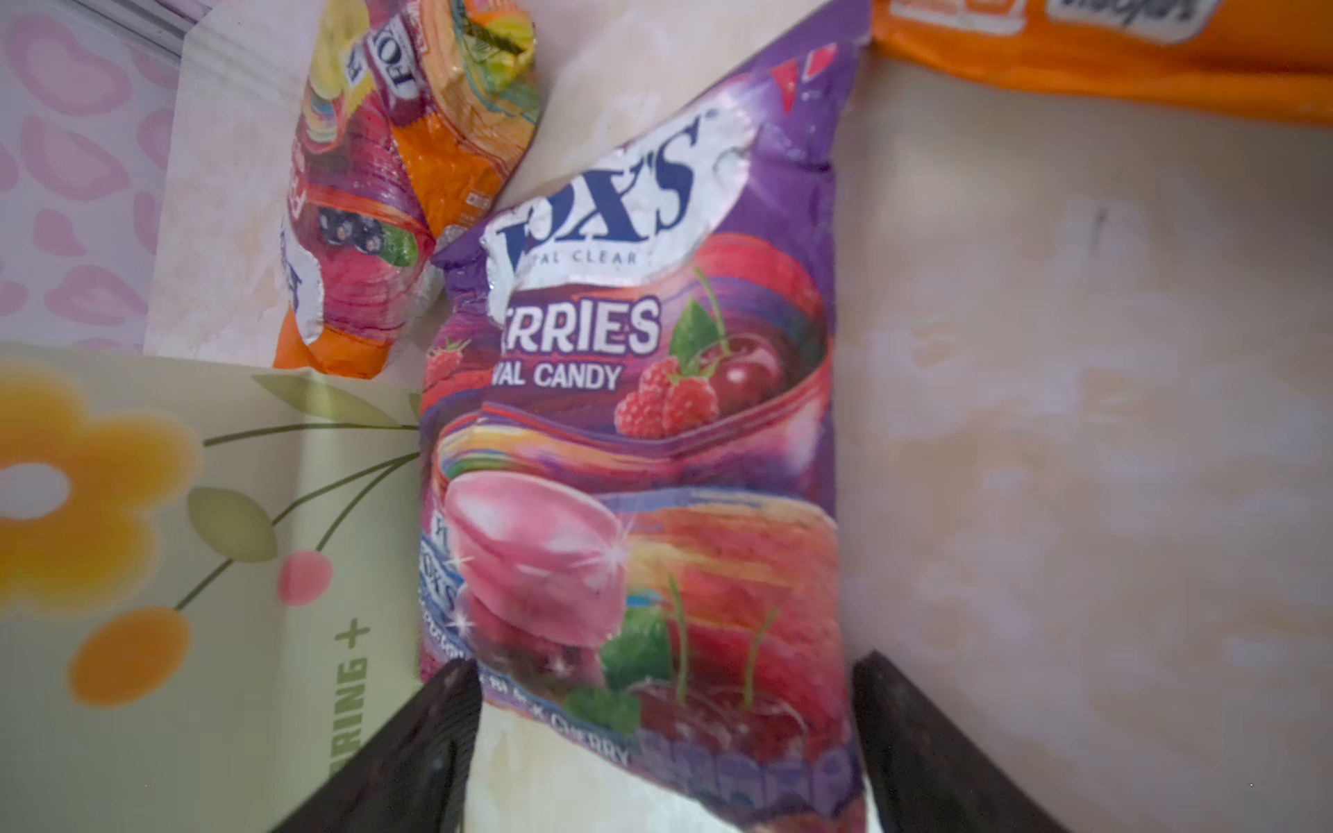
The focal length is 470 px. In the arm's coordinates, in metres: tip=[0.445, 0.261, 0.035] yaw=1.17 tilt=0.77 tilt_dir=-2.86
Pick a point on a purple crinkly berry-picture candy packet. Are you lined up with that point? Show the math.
Purple crinkly berry-picture candy packet: pixel (632, 527)
Where the gripper would land if lowered straight down: (664, 684)
Error right in the image ≈ 0.001 m
Error up in the image ≈ 0.031 m
Image right, in the arm's axes = (cos(yaw), sin(yaw)) = (cos(1.17), sin(1.17)) = (0.390, 0.921)
Image up, in the arm's axes = (-sin(yaw), cos(yaw)) = (-0.921, 0.390)
Move = error right × image right + error up × image up = 0.001 × (0.390, 0.921) + 0.031 × (-0.921, 0.390) = (-0.028, 0.013) m
Target = tip + move = (0.445, 0.261) + (-0.028, 0.013) = (0.417, 0.274) m
Length of the move = √((-0.028)² + 0.013²) = 0.031 m
Lined up (within 0.02 m)? 0.031 ≥ 0.02, so no
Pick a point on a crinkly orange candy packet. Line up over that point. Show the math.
Crinkly orange candy packet: pixel (1205, 59)
Where the gripper would land if lowered straight down: (664, 684)
Error right in the image ≈ 0.086 m
Error up in the image ≈ 0.096 m
Image right, in the arm's axes = (cos(yaw), sin(yaw)) = (cos(1.17), sin(1.17)) = (0.390, 0.921)
Image up, in the arm's axes = (-sin(yaw), cos(yaw)) = (-0.921, 0.390)
Move = error right × image right + error up × image up = 0.086 × (0.390, 0.921) + 0.096 × (-0.921, 0.390) = (-0.055, 0.117) m
Target = tip + move = (0.445, 0.261) + (-0.055, 0.117) = (0.390, 0.378) m
Length of the move = √((-0.055)² + 0.117²) = 0.129 m
Lined up already (within 0.02 m)? 0.129 ≥ 0.02, so no
